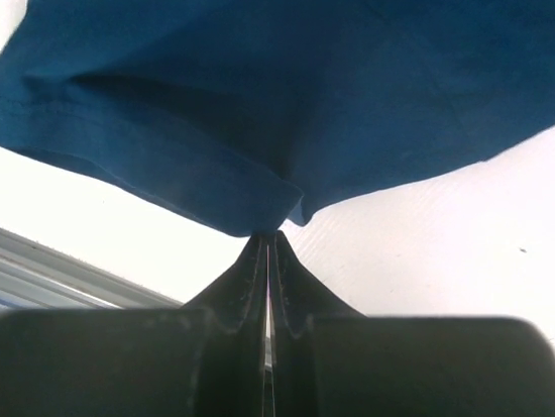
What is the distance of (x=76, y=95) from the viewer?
176mm

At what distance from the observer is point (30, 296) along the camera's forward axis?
32.6 centimetres

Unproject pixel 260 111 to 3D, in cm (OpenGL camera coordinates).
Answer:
(-0.8, 4.7, -19.0)

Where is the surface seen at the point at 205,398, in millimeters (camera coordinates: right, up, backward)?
(-7, -18, -38)

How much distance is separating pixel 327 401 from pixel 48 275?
332 mm

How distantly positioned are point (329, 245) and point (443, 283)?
0.260 ft

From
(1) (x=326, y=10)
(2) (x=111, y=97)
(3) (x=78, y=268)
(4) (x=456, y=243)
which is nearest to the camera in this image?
(1) (x=326, y=10)

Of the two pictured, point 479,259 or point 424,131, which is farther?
point 479,259

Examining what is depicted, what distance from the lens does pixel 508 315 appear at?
0.268 meters

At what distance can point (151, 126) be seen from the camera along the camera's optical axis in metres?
0.178

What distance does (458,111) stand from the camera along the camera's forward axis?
0.175 metres

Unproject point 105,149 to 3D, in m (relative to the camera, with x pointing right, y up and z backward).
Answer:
(-0.082, 0.028, -0.184)

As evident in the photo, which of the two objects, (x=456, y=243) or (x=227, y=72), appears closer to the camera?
(x=227, y=72)

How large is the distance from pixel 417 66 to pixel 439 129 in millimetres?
32

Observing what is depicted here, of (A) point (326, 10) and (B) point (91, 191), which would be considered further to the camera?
(B) point (91, 191)

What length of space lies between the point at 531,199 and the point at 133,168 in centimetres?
20.3

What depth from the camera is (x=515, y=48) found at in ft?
0.516

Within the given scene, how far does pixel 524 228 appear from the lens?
220 mm

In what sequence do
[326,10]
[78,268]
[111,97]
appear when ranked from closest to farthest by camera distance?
[326,10], [111,97], [78,268]

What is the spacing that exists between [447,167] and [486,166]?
0.023 meters

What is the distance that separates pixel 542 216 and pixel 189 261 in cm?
21.5

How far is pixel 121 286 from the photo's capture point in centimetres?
30.2

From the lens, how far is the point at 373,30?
0.528ft
